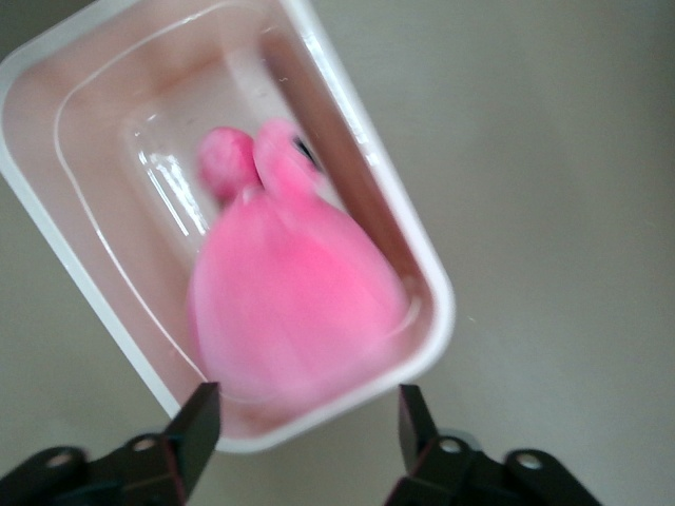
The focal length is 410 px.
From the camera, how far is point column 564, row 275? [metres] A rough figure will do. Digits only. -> 0.45
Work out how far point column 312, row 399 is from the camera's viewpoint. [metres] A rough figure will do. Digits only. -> 0.33
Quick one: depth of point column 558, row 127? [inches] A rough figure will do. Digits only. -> 16
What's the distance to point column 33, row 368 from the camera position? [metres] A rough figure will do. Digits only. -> 0.45
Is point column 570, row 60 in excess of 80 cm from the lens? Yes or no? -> No
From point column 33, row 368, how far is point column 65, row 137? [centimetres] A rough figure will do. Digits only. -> 28
